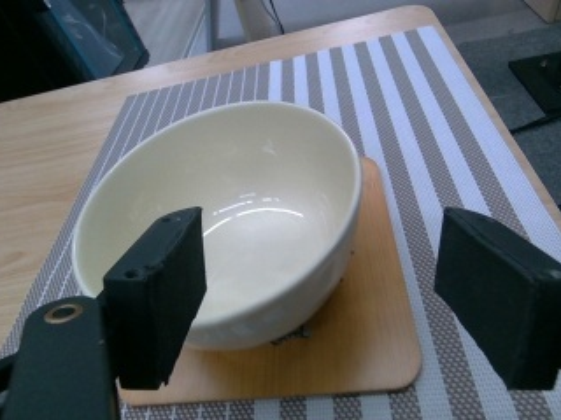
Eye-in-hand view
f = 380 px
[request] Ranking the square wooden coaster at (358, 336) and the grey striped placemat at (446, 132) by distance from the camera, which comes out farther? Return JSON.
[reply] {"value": "grey striped placemat"}
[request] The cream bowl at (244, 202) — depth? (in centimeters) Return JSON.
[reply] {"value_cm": 21.5}
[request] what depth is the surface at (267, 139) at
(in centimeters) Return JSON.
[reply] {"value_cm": 19.7}
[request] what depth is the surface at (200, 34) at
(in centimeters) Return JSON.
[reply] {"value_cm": 208.6}
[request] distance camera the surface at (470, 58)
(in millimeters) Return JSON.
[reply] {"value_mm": 1406}
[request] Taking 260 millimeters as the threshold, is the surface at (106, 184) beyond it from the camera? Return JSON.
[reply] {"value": false}
